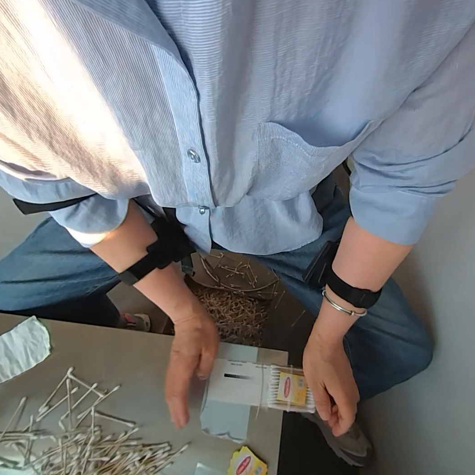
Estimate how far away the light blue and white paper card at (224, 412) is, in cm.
41.8
